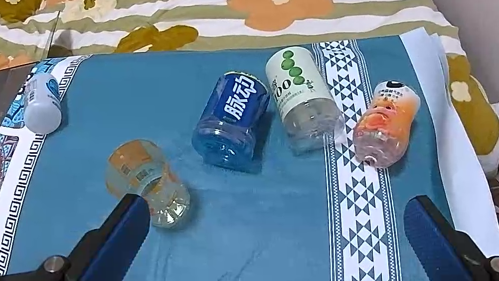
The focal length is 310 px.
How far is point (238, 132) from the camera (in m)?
0.290
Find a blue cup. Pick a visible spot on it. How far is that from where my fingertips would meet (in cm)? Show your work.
Where the fingertips would meet: at (279, 198), depth ≈ 12.9 cm
Blue cup: at (234, 116), depth ≈ 29.4 cm
Ahead = object depth − fingertip depth = 29.4 − 12.9 = 16.5 cm
Right of the fingertips ≈ -4.2 cm
Down from the fingertips ≈ -3.4 cm
Straight-line distance = √(ahead² + right² + down²) = √(16.5² + (-4.2)² + (-3.4)²) = 17.4 cm
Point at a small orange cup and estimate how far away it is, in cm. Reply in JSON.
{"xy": [388, 124], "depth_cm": 28.7}
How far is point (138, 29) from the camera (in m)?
0.795
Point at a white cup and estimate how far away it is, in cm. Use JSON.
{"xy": [42, 101], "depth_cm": 32.7}
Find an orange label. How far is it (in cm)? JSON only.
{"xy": [146, 181], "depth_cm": 24.1}
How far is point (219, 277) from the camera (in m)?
0.254
